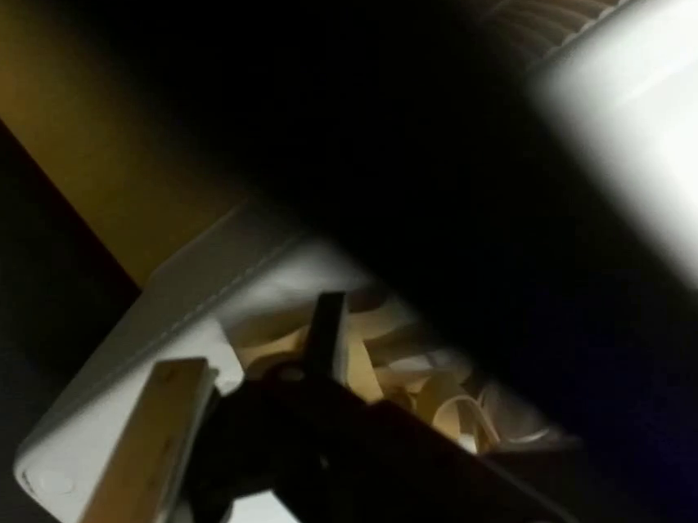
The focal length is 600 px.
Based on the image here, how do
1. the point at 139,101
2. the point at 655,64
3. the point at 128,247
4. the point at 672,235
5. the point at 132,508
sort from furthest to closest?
the point at 128,247, the point at 139,101, the point at 672,235, the point at 655,64, the point at 132,508

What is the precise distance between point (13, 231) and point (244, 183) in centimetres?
14.7

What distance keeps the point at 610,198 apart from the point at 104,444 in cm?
21.3

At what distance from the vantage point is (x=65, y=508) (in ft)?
0.862

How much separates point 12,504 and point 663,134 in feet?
1.155

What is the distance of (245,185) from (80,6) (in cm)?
12.8

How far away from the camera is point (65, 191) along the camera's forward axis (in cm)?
38.5

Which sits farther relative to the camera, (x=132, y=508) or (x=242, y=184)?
(x=242, y=184)

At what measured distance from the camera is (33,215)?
1.301 feet

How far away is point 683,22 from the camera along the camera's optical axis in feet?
0.522

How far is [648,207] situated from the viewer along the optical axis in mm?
189

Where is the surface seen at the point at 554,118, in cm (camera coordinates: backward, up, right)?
(-17.7, 4.3, 6.2)

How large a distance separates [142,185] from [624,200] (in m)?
0.287

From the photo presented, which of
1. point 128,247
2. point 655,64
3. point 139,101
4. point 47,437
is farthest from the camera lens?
point 128,247

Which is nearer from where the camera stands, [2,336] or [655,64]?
[655,64]

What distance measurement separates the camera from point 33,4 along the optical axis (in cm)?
34.2

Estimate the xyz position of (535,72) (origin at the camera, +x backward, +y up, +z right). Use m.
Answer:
(-0.172, 0.056, 0.055)

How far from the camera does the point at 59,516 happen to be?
264 millimetres

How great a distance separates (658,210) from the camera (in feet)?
0.619

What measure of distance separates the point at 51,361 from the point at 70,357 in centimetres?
1.3

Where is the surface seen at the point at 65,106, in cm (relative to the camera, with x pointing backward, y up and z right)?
(-36.4, 9.0, -16.3)

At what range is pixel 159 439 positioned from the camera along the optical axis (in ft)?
0.322

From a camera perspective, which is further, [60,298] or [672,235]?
[60,298]
